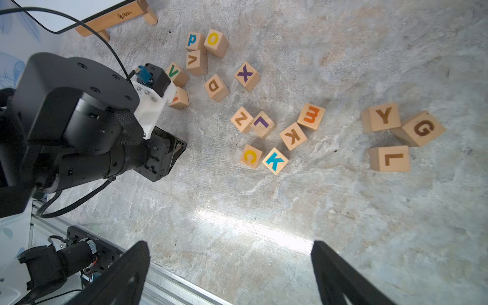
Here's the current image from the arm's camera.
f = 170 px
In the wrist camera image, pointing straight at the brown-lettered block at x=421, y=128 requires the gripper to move up.
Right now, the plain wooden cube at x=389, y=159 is 23.4 centimetres from the gripper tips.
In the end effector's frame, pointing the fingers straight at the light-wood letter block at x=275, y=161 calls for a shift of 6.3 centimetres right and 4.2 centimetres down.
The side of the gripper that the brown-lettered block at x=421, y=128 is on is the right.
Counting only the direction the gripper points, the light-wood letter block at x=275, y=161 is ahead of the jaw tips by 16.8 centimetres.
